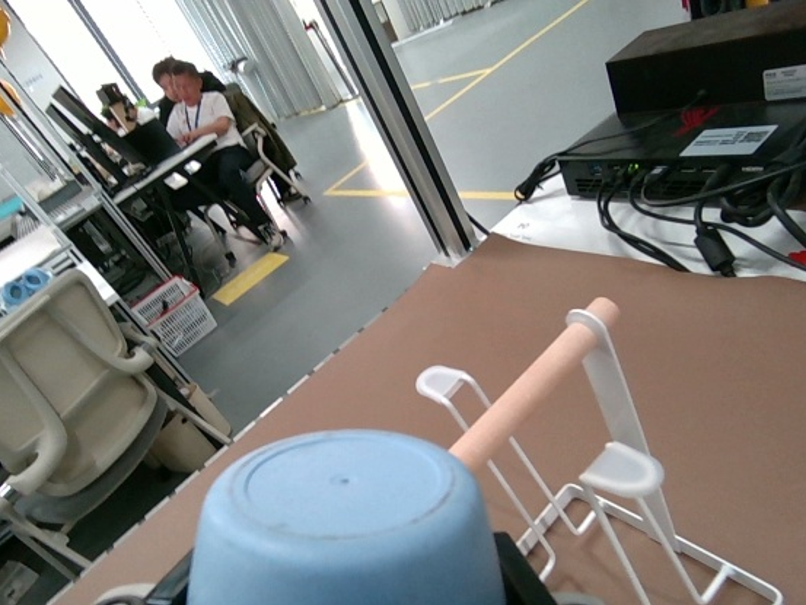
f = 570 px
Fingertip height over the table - 0.190 m
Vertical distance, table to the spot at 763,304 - 0.000 m
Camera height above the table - 0.319 m
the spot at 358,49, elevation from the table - 0.260 m
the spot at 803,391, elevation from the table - 0.000 m
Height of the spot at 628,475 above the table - 0.154 m
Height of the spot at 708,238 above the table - 0.017 m
